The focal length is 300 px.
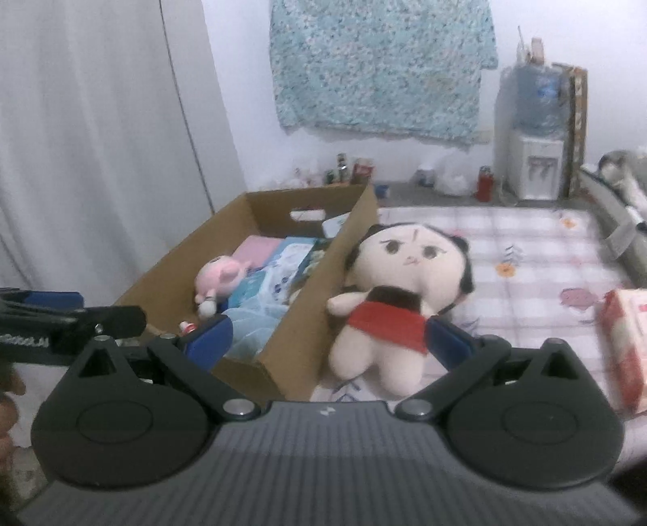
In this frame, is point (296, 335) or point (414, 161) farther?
point (414, 161)

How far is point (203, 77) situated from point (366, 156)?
1.143 metres

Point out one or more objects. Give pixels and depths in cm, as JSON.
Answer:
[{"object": "large cream doll", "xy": [398, 291], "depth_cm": 31.8}, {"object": "checked mat", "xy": [542, 251], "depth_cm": 44.2}, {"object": "box", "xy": [324, 291], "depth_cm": 33.9}]

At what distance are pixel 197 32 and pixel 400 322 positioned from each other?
163.0cm

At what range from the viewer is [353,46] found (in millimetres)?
1510

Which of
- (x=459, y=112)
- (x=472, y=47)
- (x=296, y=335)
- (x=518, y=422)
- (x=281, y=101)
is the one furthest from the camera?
(x=281, y=101)

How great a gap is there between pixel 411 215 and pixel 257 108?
133.0 centimetres

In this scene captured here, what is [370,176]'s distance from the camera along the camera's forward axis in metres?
1.907

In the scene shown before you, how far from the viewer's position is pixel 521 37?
1092mm

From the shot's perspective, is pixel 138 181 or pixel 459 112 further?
pixel 459 112

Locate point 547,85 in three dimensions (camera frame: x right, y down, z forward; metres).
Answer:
(1.145, -0.861, 1.064)

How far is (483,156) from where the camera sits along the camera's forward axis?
5.401 feet

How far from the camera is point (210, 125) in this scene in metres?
1.410

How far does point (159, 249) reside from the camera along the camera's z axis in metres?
1.264

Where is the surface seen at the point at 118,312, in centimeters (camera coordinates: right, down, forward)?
(-11.9, 3.5, 13.8)

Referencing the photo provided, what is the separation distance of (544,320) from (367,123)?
67.12 inches

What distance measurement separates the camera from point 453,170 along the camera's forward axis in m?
1.731

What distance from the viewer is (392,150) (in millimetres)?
1837
